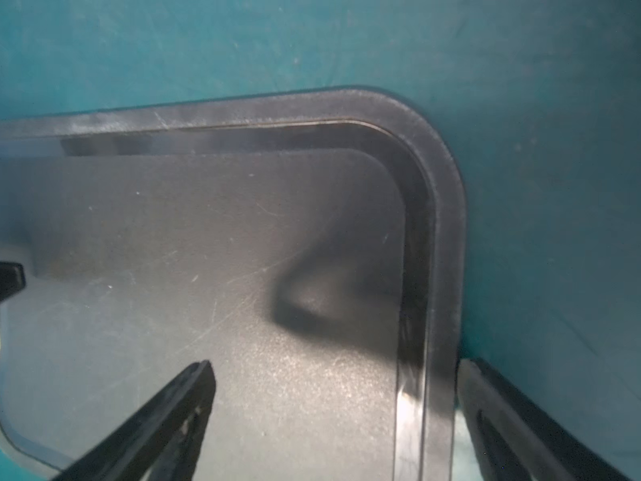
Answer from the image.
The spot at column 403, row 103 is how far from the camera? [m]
Maybe 0.093 m.
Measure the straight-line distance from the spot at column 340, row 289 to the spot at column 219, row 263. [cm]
They're about 5.6 cm apart.
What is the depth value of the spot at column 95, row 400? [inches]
The depth is 6.2 in.
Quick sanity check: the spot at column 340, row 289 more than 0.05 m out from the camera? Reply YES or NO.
YES
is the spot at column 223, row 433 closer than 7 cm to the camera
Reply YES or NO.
NO
